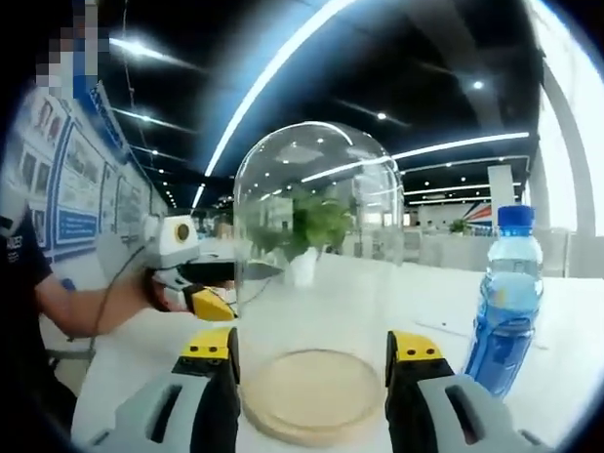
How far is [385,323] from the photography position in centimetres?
35.3

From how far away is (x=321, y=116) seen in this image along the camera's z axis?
304.1 centimetres

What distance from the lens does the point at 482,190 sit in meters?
3.659

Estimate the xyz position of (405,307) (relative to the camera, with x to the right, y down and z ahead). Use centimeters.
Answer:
(24.8, 19.5, 42.6)

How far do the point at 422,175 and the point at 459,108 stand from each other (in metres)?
2.365

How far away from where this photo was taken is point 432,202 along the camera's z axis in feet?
13.953

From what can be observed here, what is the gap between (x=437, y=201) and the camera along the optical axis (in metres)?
4.193

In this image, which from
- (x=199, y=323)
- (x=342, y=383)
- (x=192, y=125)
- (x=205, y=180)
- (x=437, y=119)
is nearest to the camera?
(x=342, y=383)

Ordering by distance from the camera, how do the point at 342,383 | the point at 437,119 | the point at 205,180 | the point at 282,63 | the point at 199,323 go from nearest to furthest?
the point at 342,383
the point at 199,323
the point at 282,63
the point at 437,119
the point at 205,180

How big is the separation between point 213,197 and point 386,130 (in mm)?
4447

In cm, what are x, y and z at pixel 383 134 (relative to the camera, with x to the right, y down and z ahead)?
(147.4, -170.2, 329.2)

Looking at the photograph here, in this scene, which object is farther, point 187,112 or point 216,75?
point 187,112

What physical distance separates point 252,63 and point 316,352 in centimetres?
275.6

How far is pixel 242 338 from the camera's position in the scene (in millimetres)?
309

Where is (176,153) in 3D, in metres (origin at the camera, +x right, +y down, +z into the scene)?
(-2.820, -1.622, 3.773)

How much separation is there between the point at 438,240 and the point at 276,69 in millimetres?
2242

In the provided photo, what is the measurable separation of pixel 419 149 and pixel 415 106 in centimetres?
127.9

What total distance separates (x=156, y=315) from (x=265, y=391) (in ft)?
1.096

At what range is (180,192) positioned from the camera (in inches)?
203.31

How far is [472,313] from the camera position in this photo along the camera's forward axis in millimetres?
308

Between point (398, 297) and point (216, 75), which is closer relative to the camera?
point (398, 297)

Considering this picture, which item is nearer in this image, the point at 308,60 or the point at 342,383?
the point at 342,383

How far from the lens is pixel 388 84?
2.131m
